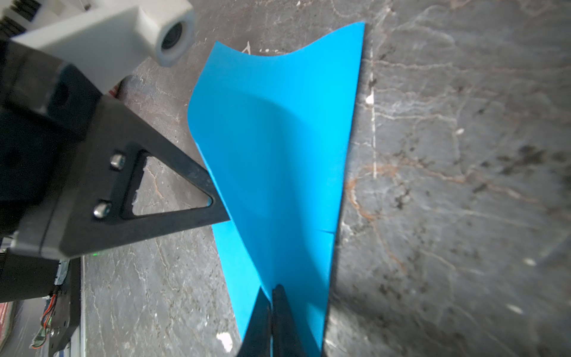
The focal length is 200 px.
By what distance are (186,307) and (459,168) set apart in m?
0.17

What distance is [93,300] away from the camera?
23.2cm

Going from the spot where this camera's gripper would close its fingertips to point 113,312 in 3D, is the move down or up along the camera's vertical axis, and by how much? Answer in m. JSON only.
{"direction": "down", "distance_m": 0.073}

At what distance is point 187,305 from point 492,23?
0.20m

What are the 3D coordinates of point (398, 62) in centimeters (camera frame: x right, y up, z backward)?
(5.7, 4.9, -9.0)

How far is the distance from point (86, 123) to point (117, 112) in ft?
0.04

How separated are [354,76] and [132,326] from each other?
243mm

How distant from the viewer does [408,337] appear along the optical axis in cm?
6.9

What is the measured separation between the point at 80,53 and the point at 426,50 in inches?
6.10

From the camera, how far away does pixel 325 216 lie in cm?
9.2

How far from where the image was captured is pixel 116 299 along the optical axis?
0.20 metres

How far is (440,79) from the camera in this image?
7.9 cm

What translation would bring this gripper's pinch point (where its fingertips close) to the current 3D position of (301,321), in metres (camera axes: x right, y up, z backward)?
(0.013, -0.008, 0.007)

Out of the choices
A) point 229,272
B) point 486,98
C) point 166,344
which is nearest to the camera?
point 486,98

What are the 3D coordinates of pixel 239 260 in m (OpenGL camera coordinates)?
(-0.020, -0.045, -0.117)

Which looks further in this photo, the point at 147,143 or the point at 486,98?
the point at 147,143

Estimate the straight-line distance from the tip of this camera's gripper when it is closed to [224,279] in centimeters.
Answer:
4.1

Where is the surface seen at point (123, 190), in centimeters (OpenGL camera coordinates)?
(-7.3, -0.5, -9.8)

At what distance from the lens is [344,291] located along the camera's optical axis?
3.26 inches

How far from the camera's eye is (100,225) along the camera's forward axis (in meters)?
0.09

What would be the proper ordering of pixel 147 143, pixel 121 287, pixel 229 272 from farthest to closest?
pixel 121 287
pixel 229 272
pixel 147 143

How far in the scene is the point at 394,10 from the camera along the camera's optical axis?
9.6cm

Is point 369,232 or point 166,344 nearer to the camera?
point 369,232

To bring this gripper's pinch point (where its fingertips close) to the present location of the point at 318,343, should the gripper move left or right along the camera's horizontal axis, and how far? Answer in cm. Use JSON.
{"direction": "right", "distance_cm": 2.0}

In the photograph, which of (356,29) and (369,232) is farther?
(356,29)

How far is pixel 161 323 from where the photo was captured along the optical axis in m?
0.15

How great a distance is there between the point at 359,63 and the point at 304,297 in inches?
4.19
